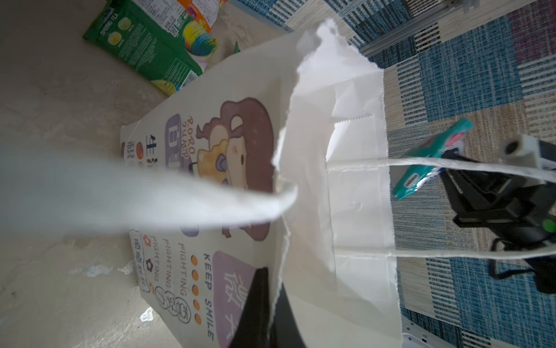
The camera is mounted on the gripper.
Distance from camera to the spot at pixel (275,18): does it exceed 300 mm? yep
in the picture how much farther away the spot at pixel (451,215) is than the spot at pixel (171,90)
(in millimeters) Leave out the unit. 290
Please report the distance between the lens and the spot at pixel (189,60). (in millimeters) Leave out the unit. 322
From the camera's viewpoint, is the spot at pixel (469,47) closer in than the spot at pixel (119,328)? nope
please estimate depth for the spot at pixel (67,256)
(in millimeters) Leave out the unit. 227
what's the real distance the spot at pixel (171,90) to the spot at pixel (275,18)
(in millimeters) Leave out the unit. 409
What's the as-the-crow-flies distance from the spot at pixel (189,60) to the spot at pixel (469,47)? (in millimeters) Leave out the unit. 762
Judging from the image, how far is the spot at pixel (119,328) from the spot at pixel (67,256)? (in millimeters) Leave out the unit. 108
